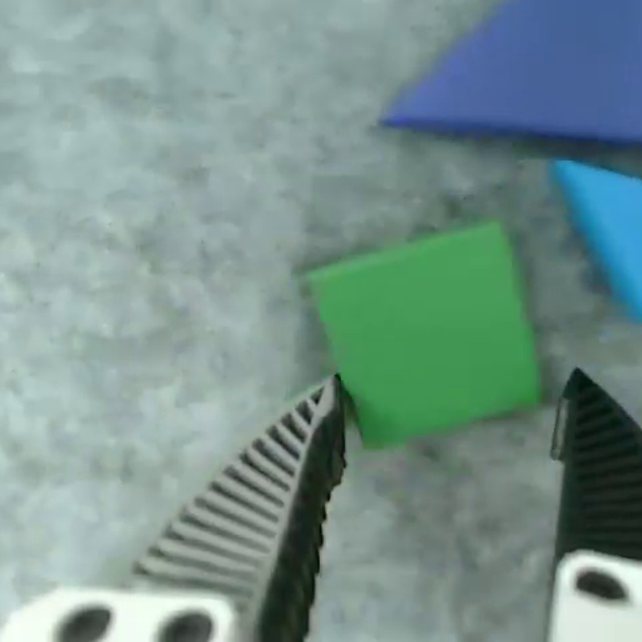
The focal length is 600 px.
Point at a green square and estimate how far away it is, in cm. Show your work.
Position in the image: (424, 317)
Opposite edges: (336, 362), (524, 309)
Span in pixels = sqrt((524 - 336)^2 + (362 - 309)^2) = 195 px
Real span ≈ 3.6 cm
Depth = focal length * real span / span in pixels = 600 * 3.6 / 195 = 11.1 cm
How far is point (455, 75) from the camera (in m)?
0.10
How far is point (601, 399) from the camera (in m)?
0.11
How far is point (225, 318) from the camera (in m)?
0.12
